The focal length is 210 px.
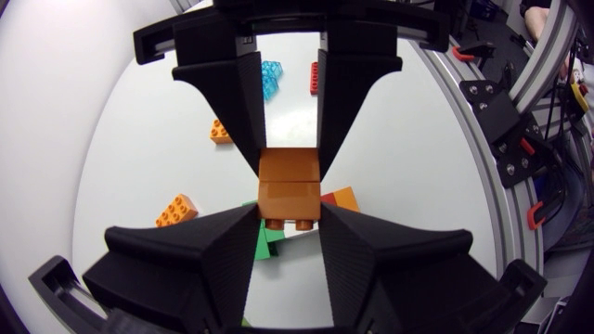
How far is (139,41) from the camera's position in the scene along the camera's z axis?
8.0 centimetres

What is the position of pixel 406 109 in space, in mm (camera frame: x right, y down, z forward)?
(167, -57, 256)

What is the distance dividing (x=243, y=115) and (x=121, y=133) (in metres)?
0.494

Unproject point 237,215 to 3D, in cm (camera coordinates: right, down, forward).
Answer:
(-2.0, 2.5, 7.9)

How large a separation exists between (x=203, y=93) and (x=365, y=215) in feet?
0.272

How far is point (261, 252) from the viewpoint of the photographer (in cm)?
19.1

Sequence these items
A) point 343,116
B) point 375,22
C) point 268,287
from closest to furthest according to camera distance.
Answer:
point 375,22 < point 343,116 < point 268,287

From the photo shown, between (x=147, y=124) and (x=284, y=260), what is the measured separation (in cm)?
38.1

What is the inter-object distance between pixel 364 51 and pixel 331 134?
40mm

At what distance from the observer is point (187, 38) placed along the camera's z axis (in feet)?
0.237

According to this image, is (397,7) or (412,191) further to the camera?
(412,191)

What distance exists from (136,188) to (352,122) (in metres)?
0.378

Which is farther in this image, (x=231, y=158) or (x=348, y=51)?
(x=231, y=158)

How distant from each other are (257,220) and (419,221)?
190 mm

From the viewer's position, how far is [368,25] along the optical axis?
0.066 meters

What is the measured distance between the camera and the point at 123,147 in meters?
0.368

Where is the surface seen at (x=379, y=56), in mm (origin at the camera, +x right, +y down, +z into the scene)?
(36, -37, 71)

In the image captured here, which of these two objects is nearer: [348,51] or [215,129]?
[348,51]

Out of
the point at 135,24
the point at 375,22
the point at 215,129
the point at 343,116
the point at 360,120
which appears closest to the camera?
the point at 375,22

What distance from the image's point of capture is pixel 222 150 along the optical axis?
0.294 metres

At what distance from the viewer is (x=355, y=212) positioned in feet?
0.264

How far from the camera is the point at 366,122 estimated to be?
262 mm

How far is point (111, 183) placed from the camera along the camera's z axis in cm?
33.2
